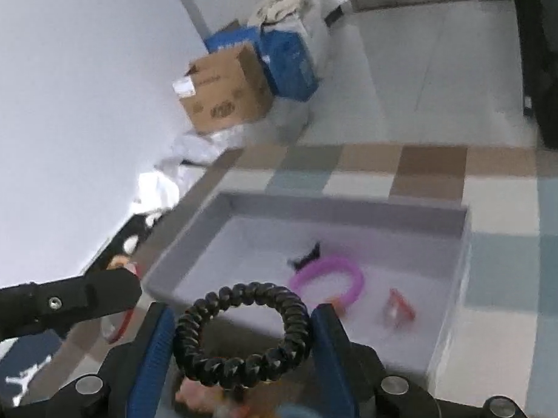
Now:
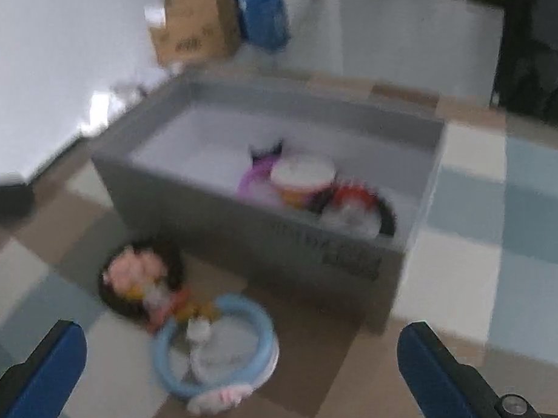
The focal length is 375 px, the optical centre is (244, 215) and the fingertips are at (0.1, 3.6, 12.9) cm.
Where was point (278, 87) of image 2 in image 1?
[307, 188]
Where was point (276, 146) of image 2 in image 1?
[313, 250]
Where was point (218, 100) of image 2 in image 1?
[253, 210]
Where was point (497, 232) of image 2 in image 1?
[534, 295]
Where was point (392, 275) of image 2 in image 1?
[431, 370]
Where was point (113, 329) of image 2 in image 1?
out of view
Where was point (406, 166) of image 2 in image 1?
[436, 255]
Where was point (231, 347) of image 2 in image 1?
out of view
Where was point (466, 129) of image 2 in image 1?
[498, 181]
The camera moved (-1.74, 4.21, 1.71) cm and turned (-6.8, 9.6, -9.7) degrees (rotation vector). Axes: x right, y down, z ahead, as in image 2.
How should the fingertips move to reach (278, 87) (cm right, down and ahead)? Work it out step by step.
In image 1: (307, 188)
Lens distortion: too large to triangulate
Depth ≈ 22.2 cm
Right of the camera ≈ 2.1 cm
Down from the camera ≈ -7.9 cm
From the fingertips = (right, down, depth) - fingertips = (2.1, -7.9, 22.2) - (0.1, 3.6, 12.9) = (2.0, -11.5, 9.3) cm
Between the fingers? no
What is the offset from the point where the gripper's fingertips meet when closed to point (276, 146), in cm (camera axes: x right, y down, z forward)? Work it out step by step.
In image 1: (313, 250)
Lens distortion: small
Corrected for the turn = (313, 250) rotated by (6.8, -9.6, 9.7) degrees = (246, 211)
Shift in y = 211 - 146 = 65 px
Pixels from centre = 211 - 215 = -4 px
Depth = (focal length · move down - pixels from centre · move ahead) / shift = (375 · 4.21 - (-4) · 1.71) / 65 = (1578.75 - (-6.84)) / 65 = 1585.59 / 65 = 24.4 cm
Right of the camera = (x - centre x) · depth / focal length = (276 - 244) · 24.4 / 375 = 2.1 cm
Down from the camera = (y - centre y) · depth / focal length = (146 - 215) · 24.4 / 375 = -4.5 cm
From the fingertips = (right, down, depth) - fingertips = (2.1, -4.5, 24.4) - (0.1, 3.6, 12.9) = (2.0, -8.1, 11.5) cm
Between the fingers? no
